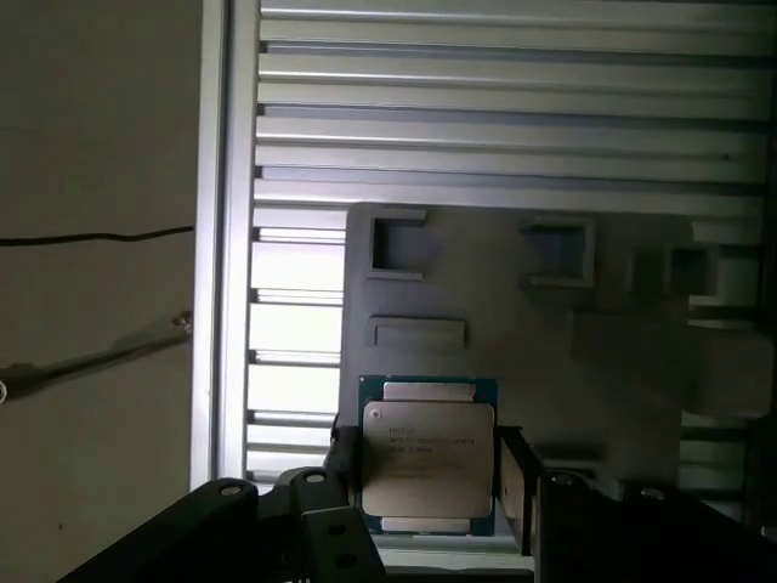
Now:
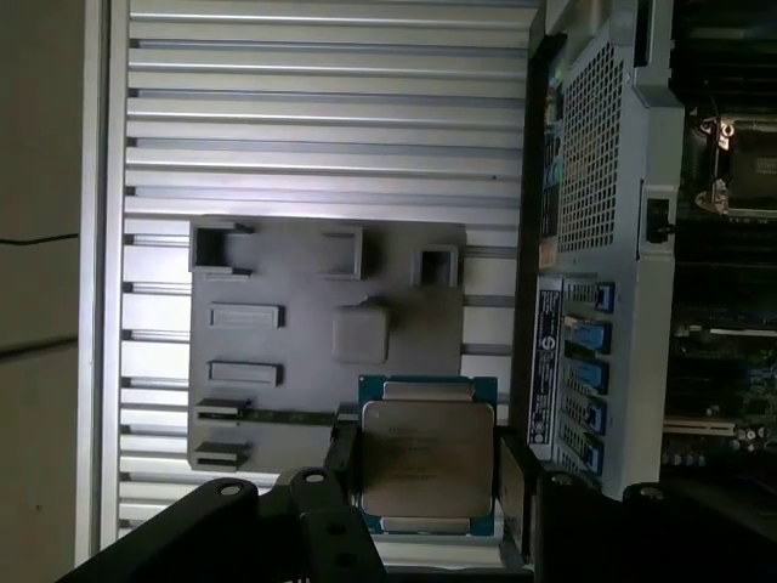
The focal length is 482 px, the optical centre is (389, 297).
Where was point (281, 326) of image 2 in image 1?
[465, 346]
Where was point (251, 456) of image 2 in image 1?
hidden
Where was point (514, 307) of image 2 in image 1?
[753, 320]
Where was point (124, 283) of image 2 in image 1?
[251, 290]
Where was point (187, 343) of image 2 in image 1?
[336, 367]
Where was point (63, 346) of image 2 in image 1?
[118, 363]
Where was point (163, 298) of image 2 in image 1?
[304, 309]
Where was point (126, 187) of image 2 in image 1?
[255, 167]
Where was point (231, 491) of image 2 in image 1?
on the gripper
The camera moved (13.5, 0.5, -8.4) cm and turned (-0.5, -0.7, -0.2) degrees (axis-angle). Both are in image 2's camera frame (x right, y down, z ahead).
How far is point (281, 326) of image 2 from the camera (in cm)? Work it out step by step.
In image 1: (465, 346)
Lens distortion: small
Corrected for the turn = (465, 346) rotated by (0.5, 0.7, 0.2) degrees = (471, 342)
Disparity in x = 471 - 281 = 190 px
Pixels from centre = 471 - 389 = 82 px
Depth = (focal length * move right - pixels from centre * move ahead) / disparity = (482 * 13.5 - 82 * (-8.4)) / 190 = (6507 - (-688.8)) / 190 = 7195.8 / 190 = 37.9 cm
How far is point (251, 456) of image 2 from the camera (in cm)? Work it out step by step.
In image 1: hidden, so can't triangulate
Depth by eye: about 39.0 cm
